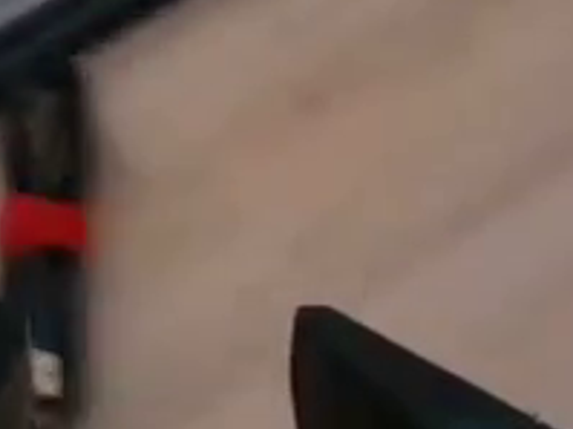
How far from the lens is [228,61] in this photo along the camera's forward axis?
0.340 m

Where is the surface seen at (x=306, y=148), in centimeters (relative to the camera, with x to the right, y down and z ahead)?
(0.6, -2.2, 32.3)

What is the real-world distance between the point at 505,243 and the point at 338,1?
0.110 meters

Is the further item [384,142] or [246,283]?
[384,142]

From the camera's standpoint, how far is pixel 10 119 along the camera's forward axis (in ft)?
1.019

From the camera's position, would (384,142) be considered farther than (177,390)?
Yes

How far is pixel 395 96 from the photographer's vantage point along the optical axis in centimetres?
33.3

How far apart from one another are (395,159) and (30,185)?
0.396 feet

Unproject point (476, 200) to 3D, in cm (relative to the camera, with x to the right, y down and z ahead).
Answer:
(5.8, -0.5, 31.5)

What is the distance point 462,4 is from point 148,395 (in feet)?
0.595

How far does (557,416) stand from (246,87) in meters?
0.144

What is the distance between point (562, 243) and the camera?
308 millimetres

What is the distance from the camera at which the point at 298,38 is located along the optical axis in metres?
0.345

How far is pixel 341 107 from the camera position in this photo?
331 mm

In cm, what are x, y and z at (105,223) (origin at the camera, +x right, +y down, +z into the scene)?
(-6.1, 0.3, 30.7)

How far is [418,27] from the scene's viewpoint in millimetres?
348

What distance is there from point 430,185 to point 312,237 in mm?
42

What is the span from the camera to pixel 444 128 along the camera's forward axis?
1.075 ft

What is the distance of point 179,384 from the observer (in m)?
0.282

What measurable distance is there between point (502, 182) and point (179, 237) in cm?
10.4
